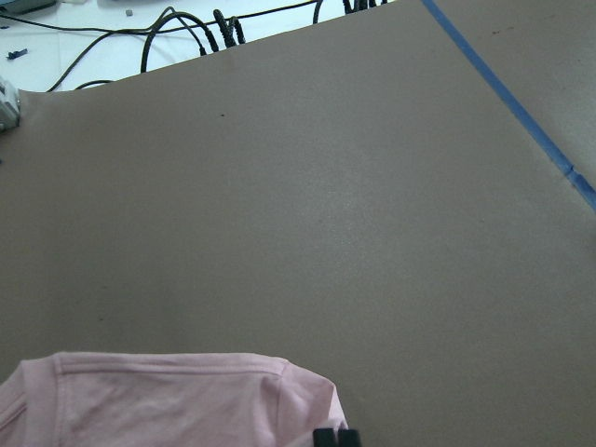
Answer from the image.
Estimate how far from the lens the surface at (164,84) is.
~37cm.
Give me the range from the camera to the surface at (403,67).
~36cm.
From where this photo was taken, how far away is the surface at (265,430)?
~23cm.
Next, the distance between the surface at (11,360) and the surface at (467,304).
~27cm.
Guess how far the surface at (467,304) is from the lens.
~25cm.
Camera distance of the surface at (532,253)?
~27cm.
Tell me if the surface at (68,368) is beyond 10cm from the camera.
Yep.
